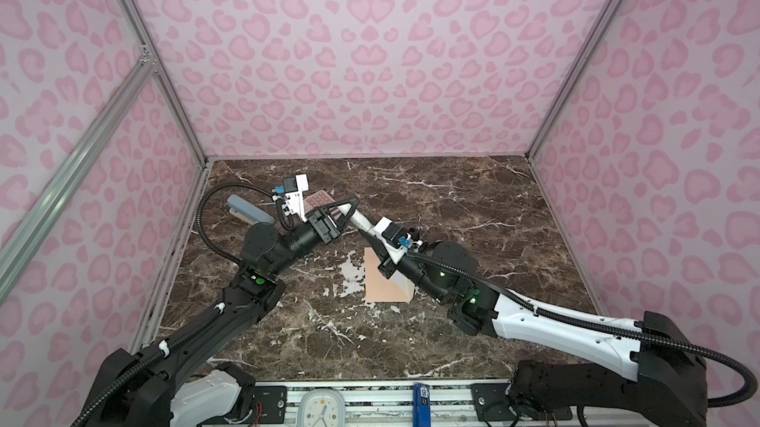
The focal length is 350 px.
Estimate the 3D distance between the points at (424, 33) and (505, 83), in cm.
31.4
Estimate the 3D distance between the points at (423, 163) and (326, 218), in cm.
67.6
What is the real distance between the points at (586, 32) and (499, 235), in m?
0.60
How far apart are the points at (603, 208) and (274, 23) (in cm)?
101.7
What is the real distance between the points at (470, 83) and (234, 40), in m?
0.70
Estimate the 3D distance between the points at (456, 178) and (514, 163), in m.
0.23
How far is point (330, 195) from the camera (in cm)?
111.9
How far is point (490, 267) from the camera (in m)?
0.96
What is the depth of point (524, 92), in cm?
107.6
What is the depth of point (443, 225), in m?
1.04
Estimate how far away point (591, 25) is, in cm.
91.6
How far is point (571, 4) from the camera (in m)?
0.88
